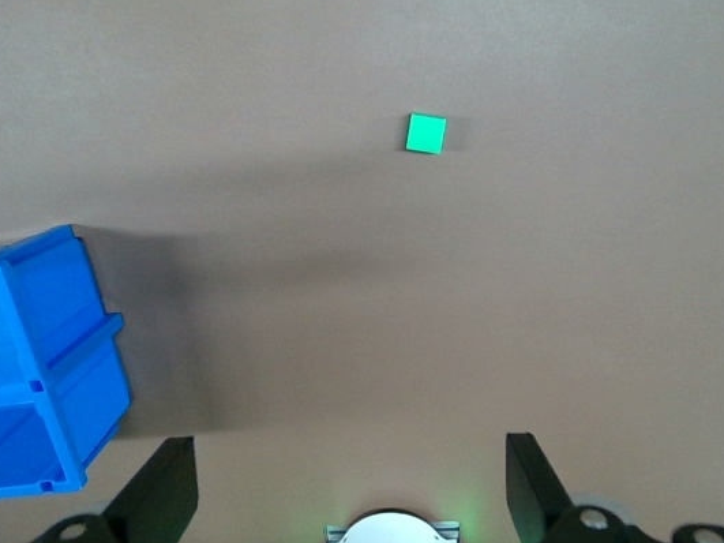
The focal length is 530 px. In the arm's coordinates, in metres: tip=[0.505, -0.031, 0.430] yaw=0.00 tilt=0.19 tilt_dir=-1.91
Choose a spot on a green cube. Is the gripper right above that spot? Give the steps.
Green cube: pixel (427, 127)
Spot straight below the gripper: (397, 190)
Gap right in the picture ≈ 0.031 m
Gap up in the picture ≈ 0.069 m
Picture right, in the arm's axes = (cos(yaw), sin(yaw)) = (cos(0.00), sin(0.00)) = (1.000, 0.000)
Picture up, in the arm's axes = (-sin(yaw), cos(yaw)) = (0.000, 1.000)
Move = gap right × picture right + gap up × picture up = 0.031 × (1.000, 0.000) + 0.069 × (0.000, 1.000) = (0.031, 0.069) m
New position = tip + move = (0.505, -0.031) + (0.031, 0.069) = (0.536, 0.038) m
Distance to move = √(0.031² + 0.069²) = 0.076 m
Lined up (within 0.02 m)? 0.076 ≥ 0.02, so no
